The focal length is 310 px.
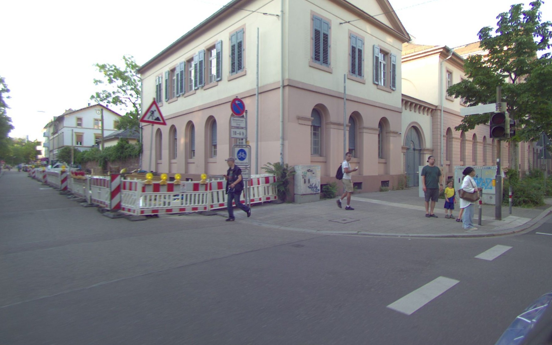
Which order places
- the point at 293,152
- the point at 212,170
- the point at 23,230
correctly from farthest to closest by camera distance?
the point at 212,170 → the point at 293,152 → the point at 23,230

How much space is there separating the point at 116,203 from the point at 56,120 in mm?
70818

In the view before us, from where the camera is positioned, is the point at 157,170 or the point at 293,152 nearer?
the point at 293,152

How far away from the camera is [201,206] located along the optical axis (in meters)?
9.83

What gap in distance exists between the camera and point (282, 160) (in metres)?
12.0

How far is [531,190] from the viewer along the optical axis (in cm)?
1231

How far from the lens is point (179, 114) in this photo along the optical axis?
19150 mm

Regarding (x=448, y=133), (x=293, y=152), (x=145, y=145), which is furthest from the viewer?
(x=145, y=145)

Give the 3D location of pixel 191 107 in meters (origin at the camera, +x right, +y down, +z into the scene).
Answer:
(-4.91, -3.61, 17.95)

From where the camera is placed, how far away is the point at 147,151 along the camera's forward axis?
23501 millimetres

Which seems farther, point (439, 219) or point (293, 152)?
point (293, 152)

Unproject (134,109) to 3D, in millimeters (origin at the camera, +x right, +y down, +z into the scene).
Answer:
(-14784, -6397, 32433)

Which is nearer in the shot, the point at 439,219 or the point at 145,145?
the point at 439,219

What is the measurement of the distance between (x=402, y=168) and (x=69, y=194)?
61.1ft

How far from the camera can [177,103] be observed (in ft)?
63.7

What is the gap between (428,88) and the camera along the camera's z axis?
22136 millimetres

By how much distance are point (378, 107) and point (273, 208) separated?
357 inches

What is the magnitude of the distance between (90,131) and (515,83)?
68402mm

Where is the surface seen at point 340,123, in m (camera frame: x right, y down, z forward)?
(2.94, -2.14, 13.98)

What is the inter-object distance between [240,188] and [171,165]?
13.3 meters

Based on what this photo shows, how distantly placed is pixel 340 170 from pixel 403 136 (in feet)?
34.3

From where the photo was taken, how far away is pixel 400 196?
1388cm

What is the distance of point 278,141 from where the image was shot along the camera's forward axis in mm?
12334
